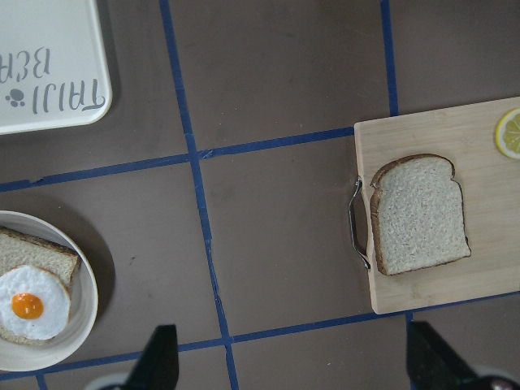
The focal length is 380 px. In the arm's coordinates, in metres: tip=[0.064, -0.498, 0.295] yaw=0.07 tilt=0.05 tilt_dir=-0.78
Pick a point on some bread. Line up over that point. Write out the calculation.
Bread: pixel (416, 201)
Spot straight below the gripper: (264, 211)
Error right in the image ≈ 0.173 m
Error up in the image ≈ 0.012 m
Image right, in the arm's axes = (cos(yaw), sin(yaw)) = (cos(0.07), sin(0.07)) = (0.998, 0.070)
Image up, in the arm's axes = (-sin(yaw), cos(yaw)) = (-0.070, 0.998)
Move = error right · image right + error up · image up = 0.173 · (0.998, 0.070) + 0.012 · (-0.070, 0.998) = (0.172, 0.024) m
New position = tip + move = (0.064, -0.498) + (0.172, 0.024) = (0.236, -0.474) m
Distance to move = √(0.172² + 0.024²) = 0.174 m
Lined up before the move (within 0.02 m)? 0.174 ≥ 0.02, so no
